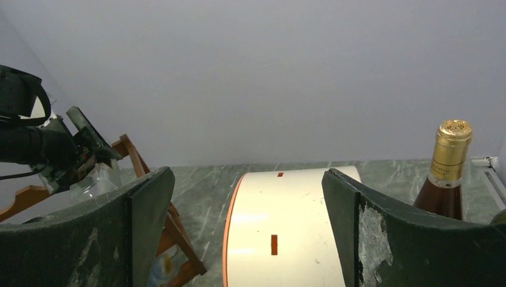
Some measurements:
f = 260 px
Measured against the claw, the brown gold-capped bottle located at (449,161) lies right.
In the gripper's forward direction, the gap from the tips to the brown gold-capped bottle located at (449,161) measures 7.6 centimeters.
